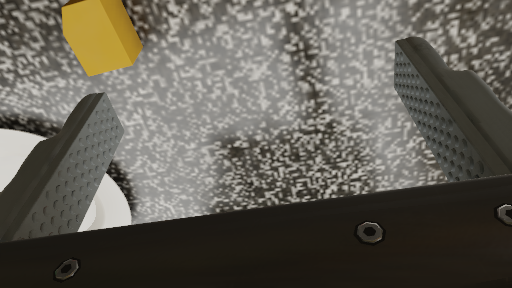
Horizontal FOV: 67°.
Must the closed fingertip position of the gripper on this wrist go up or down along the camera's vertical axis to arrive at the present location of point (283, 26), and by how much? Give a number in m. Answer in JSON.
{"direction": "up", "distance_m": 0.102}

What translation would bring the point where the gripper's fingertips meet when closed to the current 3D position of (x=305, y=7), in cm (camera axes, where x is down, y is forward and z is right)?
(-11.7, 24.0, 5.3)

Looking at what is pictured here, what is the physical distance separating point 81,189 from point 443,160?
0.362 feet

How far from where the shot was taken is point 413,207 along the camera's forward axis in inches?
2.42

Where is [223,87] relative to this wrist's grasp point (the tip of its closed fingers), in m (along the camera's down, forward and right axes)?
(-0.045, 0.298, -0.035)

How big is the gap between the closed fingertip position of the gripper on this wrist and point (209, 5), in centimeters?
27.2

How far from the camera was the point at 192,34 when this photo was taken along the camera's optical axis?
0.41 metres

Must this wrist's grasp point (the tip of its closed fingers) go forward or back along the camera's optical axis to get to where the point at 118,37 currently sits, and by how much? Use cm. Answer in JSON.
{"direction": "forward", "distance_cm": 21.6}

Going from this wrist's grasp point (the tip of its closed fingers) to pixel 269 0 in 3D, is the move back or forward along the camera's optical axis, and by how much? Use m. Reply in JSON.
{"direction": "forward", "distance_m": 0.236}

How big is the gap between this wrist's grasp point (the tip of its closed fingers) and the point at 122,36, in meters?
0.27

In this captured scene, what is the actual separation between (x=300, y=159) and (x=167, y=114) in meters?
0.18

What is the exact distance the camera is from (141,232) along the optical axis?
69 mm

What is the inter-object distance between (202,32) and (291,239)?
14.88 inches

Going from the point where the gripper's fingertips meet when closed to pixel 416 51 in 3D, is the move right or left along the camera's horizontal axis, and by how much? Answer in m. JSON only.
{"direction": "right", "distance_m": 0.056}

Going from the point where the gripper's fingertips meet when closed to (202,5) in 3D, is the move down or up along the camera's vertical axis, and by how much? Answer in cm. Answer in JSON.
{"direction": "up", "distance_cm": 11.9}

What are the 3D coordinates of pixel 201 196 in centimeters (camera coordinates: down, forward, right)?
(7.7, 56.2, -8.0)

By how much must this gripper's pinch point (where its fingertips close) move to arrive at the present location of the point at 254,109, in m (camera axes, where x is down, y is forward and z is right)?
(-0.020, 0.317, 0.001)

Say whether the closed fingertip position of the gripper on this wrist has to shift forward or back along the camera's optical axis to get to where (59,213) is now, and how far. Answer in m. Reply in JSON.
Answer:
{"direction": "back", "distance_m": 0.039}

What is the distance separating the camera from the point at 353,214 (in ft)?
0.21

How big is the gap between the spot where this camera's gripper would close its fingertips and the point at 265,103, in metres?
0.31
